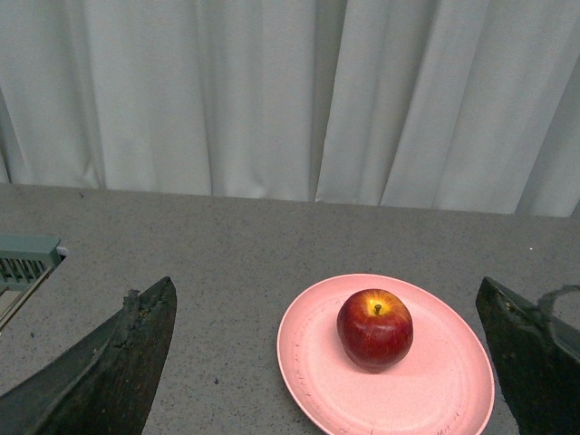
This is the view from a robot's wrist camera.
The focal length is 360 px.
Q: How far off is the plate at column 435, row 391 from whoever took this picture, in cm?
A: 37.3
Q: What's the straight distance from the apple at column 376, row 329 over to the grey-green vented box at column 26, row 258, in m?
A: 0.519
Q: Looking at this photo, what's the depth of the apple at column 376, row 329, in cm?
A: 35.3
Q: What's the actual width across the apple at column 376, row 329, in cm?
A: 7.6
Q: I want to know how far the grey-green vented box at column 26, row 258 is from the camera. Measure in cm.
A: 54.0
